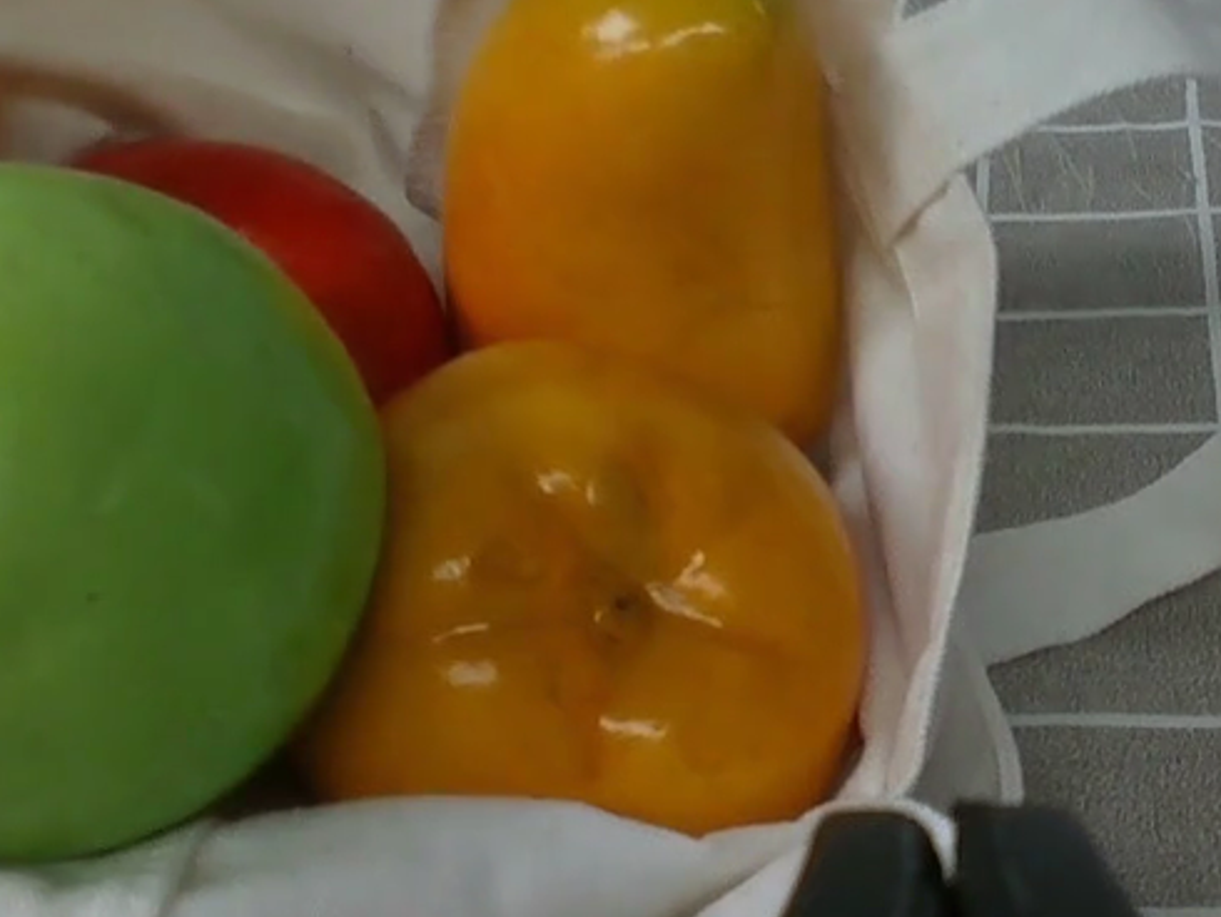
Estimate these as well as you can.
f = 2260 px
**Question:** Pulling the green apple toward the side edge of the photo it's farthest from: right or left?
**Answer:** right

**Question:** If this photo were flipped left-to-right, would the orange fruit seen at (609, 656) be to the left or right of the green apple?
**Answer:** left

